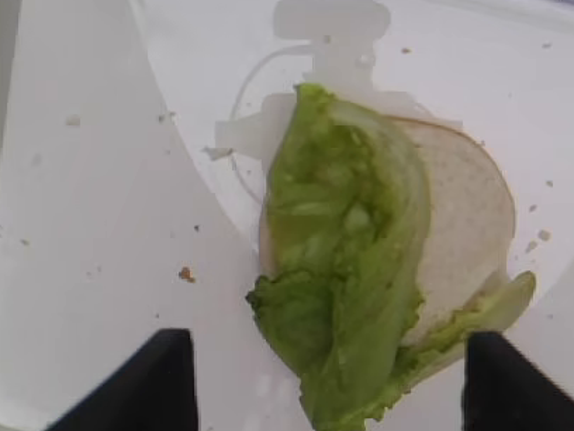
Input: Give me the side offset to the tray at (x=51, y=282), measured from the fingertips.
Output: left by 10.3 cm
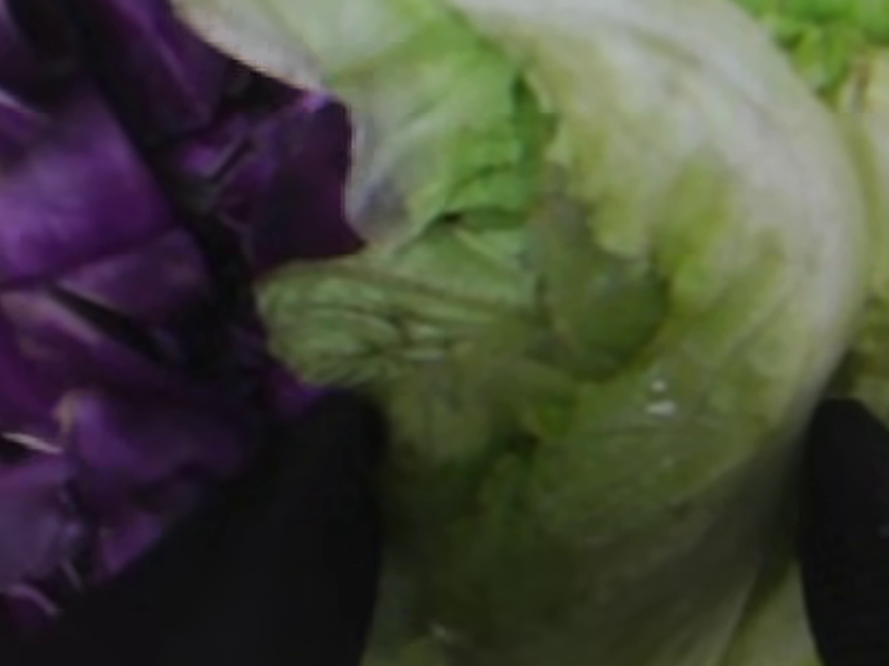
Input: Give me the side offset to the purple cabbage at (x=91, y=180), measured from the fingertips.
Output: left by 5.3 cm
